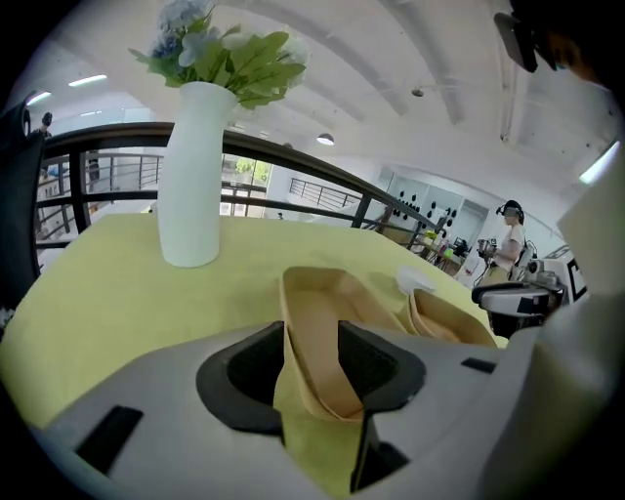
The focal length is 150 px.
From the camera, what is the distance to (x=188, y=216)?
15.3 centimetres

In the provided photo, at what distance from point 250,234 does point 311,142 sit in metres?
6.240

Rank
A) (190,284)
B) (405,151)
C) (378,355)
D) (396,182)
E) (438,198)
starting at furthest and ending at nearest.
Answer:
(396,182) > (438,198) > (405,151) > (190,284) > (378,355)

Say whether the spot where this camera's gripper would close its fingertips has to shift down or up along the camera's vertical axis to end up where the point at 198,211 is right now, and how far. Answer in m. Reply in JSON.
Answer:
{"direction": "up", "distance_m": 0.102}

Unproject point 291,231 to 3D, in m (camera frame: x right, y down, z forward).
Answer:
(-0.065, -0.049, 0.423)

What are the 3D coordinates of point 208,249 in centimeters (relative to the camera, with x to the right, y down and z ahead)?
(-15.6, 0.1, 19.1)

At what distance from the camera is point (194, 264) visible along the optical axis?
0.580 feet

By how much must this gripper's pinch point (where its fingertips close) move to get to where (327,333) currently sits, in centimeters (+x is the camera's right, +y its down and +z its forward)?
(0.8, 4.4, 4.4)

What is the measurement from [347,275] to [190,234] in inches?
8.82

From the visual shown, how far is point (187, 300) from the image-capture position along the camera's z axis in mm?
132

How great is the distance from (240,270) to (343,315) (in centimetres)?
16.1

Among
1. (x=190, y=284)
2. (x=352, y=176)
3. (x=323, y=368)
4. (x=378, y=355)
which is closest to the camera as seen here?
(x=378, y=355)

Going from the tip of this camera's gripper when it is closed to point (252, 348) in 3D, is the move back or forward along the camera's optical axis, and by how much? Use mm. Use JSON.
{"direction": "back", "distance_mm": 49}

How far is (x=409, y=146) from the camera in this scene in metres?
2.964

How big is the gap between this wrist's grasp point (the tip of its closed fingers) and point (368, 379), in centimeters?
5.6

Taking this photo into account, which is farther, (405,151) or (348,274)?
(405,151)

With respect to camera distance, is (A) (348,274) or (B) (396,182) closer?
(A) (348,274)

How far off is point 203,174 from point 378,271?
1.305ft

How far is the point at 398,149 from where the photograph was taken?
3215mm

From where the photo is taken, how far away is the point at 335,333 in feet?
0.513

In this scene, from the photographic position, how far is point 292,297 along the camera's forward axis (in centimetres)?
18.7

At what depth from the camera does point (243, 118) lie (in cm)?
368.7

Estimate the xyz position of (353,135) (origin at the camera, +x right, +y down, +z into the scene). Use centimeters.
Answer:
(130.1, -376.9, 408.4)

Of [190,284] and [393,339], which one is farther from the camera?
[190,284]

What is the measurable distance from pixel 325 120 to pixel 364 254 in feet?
17.604

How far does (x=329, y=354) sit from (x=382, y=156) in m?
4.900

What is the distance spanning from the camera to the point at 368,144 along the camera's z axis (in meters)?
3.841
